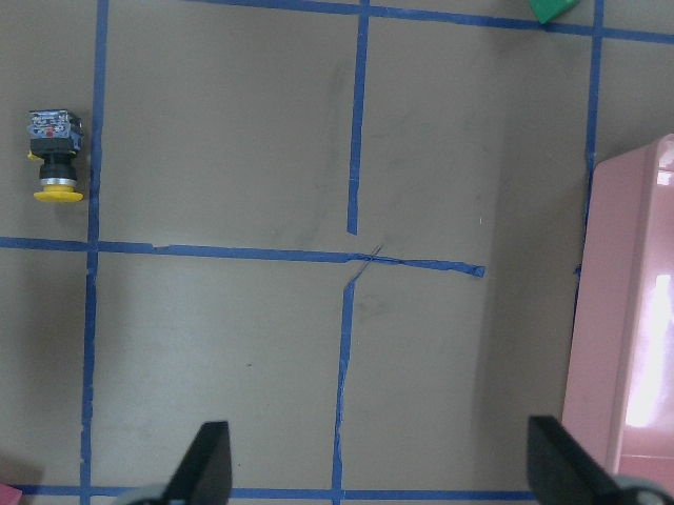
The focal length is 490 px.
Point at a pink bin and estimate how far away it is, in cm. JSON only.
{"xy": [618, 404], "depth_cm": 41.2}
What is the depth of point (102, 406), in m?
0.472
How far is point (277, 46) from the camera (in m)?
0.466
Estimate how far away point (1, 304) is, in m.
0.462
